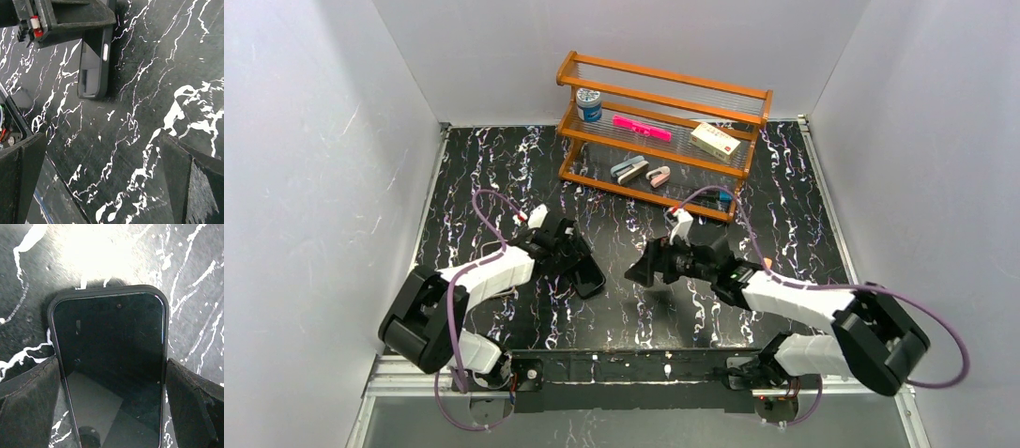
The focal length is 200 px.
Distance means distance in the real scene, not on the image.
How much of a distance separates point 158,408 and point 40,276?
0.13 m

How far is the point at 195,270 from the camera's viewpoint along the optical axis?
164mm

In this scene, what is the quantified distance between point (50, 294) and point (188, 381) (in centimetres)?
9.8

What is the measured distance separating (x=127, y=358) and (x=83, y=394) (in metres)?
0.04

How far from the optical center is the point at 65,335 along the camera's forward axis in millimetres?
131

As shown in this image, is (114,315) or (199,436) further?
(114,315)

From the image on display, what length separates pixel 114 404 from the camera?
0.15 meters

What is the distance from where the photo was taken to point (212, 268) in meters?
0.17

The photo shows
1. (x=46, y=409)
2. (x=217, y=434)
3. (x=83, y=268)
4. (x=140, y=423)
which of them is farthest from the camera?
(x=140, y=423)

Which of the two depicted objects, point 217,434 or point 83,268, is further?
point 83,268

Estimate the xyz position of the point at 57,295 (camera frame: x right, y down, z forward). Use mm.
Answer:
(-33, -25, 125)

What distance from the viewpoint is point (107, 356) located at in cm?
13.8

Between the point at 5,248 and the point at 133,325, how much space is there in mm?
87

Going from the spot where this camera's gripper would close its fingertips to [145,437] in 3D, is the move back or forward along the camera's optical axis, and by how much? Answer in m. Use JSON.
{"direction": "forward", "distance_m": 0.022}

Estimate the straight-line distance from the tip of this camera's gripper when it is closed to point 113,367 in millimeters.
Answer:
8

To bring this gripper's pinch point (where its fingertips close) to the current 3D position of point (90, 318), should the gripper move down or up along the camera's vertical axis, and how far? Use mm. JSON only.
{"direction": "up", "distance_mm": 30}

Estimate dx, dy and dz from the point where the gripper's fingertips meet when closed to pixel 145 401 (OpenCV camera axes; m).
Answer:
(0.025, 0.032, 0.006)

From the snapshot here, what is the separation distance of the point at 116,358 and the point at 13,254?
9.0 centimetres

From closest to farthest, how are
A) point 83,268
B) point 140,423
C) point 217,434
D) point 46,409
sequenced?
point 217,434 < point 46,409 < point 83,268 < point 140,423

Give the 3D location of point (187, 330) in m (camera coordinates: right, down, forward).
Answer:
(0.069, -0.005, 0.183)

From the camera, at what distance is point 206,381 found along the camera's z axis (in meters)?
0.10

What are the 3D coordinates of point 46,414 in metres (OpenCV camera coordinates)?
(-0.037, 0.044, 0.113)

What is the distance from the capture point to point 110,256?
138 mm

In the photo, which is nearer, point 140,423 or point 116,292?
point 116,292

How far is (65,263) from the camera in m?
0.13

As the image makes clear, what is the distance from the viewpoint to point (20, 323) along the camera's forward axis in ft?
0.43

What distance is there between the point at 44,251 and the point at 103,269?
0.128 ft
